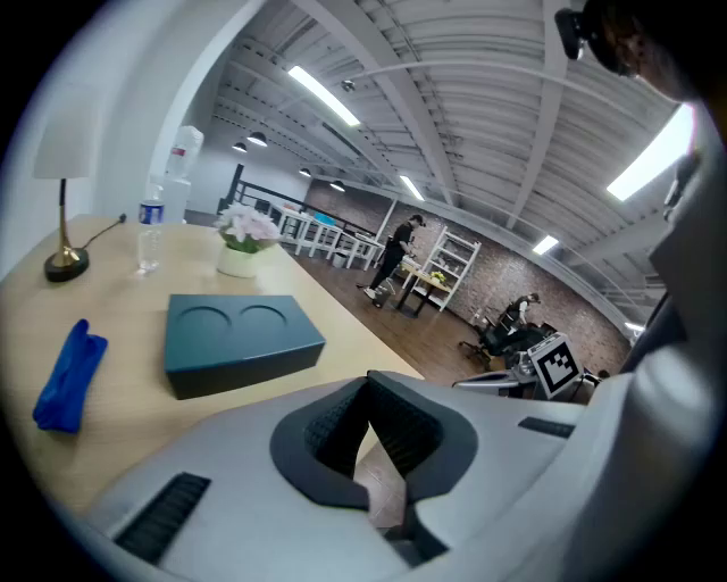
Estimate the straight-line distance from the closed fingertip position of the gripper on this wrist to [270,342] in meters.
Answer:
0.207

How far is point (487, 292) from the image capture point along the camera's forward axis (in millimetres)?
3797

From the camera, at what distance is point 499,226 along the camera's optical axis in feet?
10.832

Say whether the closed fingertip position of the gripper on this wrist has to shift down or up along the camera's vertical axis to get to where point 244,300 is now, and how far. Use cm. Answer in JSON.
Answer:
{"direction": "up", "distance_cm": 2.8}

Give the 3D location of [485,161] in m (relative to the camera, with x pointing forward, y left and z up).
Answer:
(2.072, -1.961, 2.039)

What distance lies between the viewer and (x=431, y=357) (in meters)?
2.103

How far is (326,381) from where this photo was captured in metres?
0.300

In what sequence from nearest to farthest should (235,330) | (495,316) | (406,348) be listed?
(235,330), (406,348), (495,316)

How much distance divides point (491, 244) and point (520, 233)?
796 mm

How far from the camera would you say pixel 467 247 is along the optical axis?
13.086 feet

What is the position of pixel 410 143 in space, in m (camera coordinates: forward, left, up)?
(2.667, -0.878, 2.754)

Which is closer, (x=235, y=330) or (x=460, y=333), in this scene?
(x=235, y=330)

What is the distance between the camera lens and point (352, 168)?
447.2cm

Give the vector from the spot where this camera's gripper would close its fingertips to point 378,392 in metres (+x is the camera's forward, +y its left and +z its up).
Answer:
(-0.018, 0.000, -0.009)

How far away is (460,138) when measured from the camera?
74.62 inches

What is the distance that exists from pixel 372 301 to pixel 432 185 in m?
3.300

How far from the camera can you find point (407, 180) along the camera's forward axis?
3.292 meters

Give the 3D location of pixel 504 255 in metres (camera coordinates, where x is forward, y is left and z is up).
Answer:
(3.560, -3.499, 0.805)

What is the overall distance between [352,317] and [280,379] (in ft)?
1.063

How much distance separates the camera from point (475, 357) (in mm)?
2671

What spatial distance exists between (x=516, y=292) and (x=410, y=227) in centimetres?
325.5

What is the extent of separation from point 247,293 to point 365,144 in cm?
431.3

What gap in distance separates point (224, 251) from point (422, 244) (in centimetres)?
472.3

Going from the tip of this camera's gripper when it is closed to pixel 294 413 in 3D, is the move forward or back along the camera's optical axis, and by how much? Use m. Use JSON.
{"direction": "back", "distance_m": 0.051}

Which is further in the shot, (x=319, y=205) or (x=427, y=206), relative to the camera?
(x=319, y=205)

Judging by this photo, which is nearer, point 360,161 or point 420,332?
point 420,332

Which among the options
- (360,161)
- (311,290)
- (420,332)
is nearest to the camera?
(311,290)
